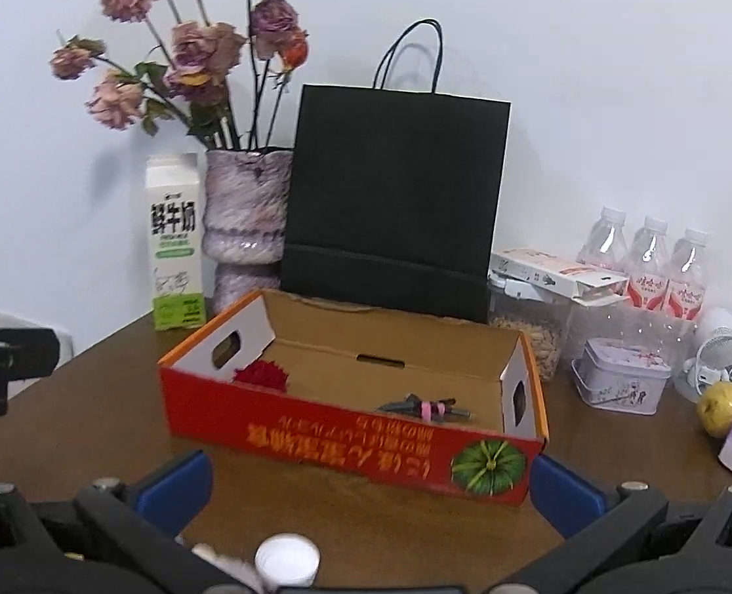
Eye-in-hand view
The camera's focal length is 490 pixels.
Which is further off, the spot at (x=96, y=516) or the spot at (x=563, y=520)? the spot at (x=563, y=520)
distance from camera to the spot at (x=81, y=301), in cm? 89.1 cm
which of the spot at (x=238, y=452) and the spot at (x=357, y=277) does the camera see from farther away the spot at (x=357, y=277)
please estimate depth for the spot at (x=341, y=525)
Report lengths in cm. 33.5 cm
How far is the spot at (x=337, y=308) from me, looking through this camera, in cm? 59.0 cm
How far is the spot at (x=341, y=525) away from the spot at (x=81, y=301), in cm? 81.5 cm
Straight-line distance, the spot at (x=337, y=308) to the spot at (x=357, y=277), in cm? 4.5 cm
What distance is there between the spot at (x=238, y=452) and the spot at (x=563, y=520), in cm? 35.3 cm
